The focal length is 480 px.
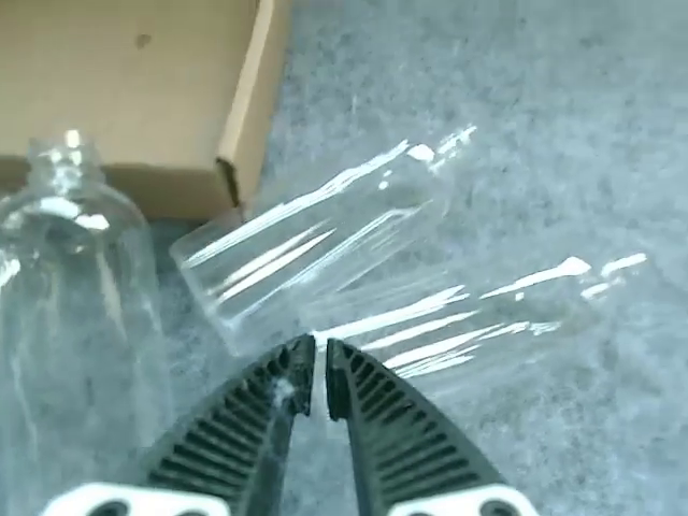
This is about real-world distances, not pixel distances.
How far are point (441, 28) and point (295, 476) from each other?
0.203m

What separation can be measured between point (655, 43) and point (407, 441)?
0.234 m

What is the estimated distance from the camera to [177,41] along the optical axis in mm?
223

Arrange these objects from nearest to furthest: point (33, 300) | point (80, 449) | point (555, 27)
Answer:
point (80, 449) → point (33, 300) → point (555, 27)

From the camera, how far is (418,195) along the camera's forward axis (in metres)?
0.193

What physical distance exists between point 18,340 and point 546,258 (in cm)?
19.0

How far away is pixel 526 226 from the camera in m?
0.188

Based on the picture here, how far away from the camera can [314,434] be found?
15.5cm

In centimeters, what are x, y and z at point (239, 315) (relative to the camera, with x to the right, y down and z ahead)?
(-4.1, 2.0, 17.1)

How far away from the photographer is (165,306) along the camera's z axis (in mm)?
172

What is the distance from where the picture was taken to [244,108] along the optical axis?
0.157 m

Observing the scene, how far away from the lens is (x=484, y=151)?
7.94 inches

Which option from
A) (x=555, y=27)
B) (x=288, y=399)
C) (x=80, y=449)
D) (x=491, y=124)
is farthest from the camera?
(x=555, y=27)

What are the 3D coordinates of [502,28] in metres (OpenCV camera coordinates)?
(0.069, -0.109, 0.231)

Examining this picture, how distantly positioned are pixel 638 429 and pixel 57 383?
191 mm

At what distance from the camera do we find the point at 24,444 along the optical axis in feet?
0.499

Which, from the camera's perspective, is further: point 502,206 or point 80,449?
point 502,206

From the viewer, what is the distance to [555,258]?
0.598 feet

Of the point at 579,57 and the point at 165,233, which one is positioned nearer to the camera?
the point at 165,233

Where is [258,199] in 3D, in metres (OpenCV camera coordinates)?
(-0.038, -0.023, 0.191)

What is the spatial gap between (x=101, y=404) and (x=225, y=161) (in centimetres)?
8.9

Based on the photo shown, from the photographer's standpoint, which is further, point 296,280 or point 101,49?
point 101,49

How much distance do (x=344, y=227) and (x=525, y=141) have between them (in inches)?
3.39
